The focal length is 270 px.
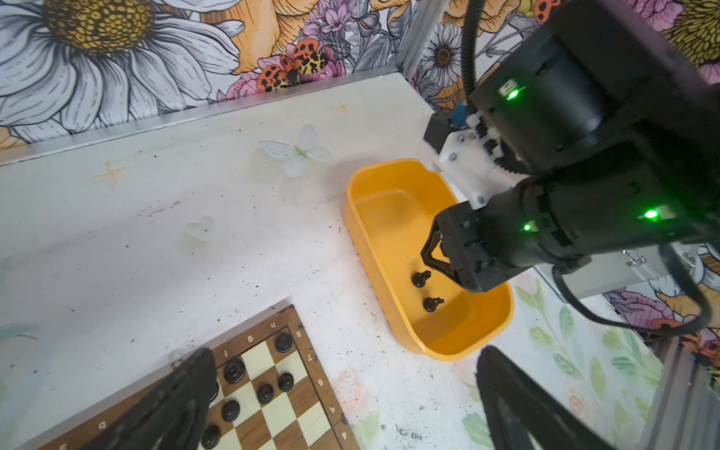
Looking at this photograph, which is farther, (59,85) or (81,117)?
(81,117)

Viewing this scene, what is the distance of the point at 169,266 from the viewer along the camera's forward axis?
12.15 inches

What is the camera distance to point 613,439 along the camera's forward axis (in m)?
0.387

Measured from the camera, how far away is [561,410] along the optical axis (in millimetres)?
70

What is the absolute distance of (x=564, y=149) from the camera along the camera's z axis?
0.140 meters

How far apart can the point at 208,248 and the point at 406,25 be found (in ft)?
1.952

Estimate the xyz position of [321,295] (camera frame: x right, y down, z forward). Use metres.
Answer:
(-0.050, 0.082, 0.348)

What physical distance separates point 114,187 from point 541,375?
61.2 centimetres

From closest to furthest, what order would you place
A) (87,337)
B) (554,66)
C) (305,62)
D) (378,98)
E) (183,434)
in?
1. (183,434)
2. (554,66)
3. (87,337)
4. (305,62)
5. (378,98)

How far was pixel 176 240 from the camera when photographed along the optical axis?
323mm

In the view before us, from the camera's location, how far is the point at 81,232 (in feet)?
0.968

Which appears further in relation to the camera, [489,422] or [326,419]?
[326,419]

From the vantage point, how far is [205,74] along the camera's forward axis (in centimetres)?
40.4

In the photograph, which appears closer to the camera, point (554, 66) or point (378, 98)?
point (554, 66)

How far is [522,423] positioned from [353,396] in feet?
0.884

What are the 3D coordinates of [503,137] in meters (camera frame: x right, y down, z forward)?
(0.084, -0.048, 0.159)

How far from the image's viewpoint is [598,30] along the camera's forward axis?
0.378 feet

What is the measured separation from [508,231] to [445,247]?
0.049 m

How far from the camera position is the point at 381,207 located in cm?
43.4

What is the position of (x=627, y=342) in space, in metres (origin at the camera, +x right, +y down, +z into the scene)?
(0.434, 0.176, 0.469)

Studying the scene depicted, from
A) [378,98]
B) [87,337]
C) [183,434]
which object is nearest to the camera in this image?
[183,434]

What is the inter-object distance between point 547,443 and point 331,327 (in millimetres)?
285

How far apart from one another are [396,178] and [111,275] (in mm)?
380
